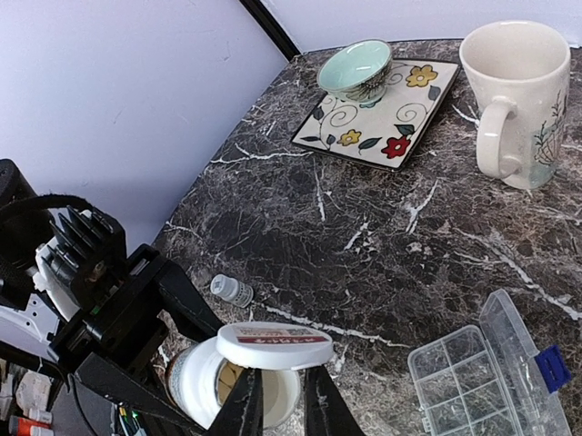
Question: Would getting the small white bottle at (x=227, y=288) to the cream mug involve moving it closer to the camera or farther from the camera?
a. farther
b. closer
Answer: b. closer

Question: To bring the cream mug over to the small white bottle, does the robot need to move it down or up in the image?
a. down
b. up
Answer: a. down

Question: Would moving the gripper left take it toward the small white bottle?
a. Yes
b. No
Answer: a. Yes

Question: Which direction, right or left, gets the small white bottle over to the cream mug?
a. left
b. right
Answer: b. right

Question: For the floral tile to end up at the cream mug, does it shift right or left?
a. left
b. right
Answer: b. right

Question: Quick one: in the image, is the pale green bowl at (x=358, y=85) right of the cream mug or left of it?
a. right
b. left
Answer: b. left

